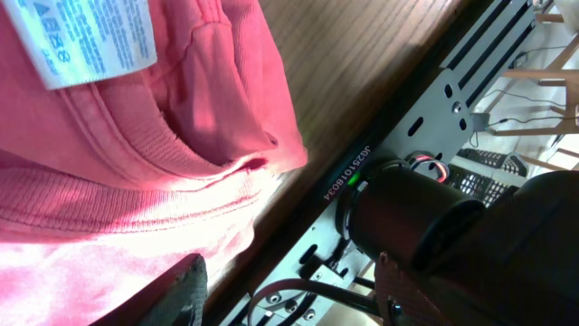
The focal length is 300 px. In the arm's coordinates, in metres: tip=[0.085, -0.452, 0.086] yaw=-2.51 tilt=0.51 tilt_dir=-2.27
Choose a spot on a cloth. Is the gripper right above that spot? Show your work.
Cloth: at (143, 153)
Going straight down, the gripper lands at: (239, 206)
Gap right in the picture ≈ -0.035 m
Gap up in the picture ≈ 0.033 m
Picture right, in the arm's axes = (cos(yaw), sin(yaw)) = (cos(-2.51), sin(-2.51)) = (-0.807, -0.590)
Picture up, in the arm's axes = (-sin(yaw), cos(yaw)) = (0.590, -0.807)
Move = gap right × picture right + gap up × picture up = -0.035 × (-0.807, -0.590) + 0.033 × (0.590, -0.807) = (0.048, -0.006) m
Goal = tip + move = (0.085, -0.452) + (0.048, -0.006) = (0.133, -0.458) m
Length of the move = √(0.048² + (-0.006)²) = 0.048 m
Lined up (within 0.02 m)? 0.048 ≥ 0.02, so no
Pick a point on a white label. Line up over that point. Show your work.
White label: at (85, 36)
Going straight down, the gripper lands at: (239, 206)
Gap right in the picture ≈ -0.046 m
Gap up in the picture ≈ 0.069 m
Picture right, in the arm's axes = (cos(yaw), sin(yaw)) = (cos(-2.51), sin(-2.51)) = (-0.807, -0.590)
Picture up, in the arm's axes = (-sin(yaw), cos(yaw)) = (0.590, -0.807)
Move = gap right × picture right + gap up × picture up = -0.046 × (-0.807, -0.590) + 0.069 × (0.590, -0.807) = (0.078, -0.029) m
Goal = tip + move = (0.085, -0.452) + (0.078, -0.029) = (0.163, -0.481) m
Length of the move = √(0.078² + (-0.029)²) = 0.083 m
Lined up before the move (within 0.02 m)? 0.083 ≥ 0.02, so no
